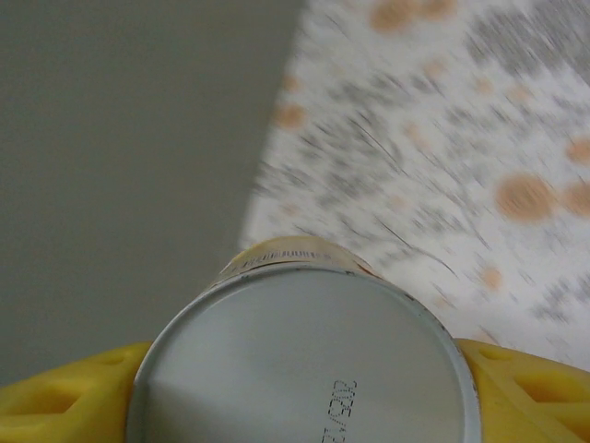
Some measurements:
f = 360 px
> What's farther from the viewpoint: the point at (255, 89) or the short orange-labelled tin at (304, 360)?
The point at (255, 89).
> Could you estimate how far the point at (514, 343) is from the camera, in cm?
25.6 centimetres.
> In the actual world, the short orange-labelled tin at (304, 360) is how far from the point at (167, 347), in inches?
1.2 inches.
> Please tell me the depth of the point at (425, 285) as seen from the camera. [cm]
28.5 centimetres.
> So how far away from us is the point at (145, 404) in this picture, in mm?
76 millimetres.
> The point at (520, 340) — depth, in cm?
25.5 centimetres.
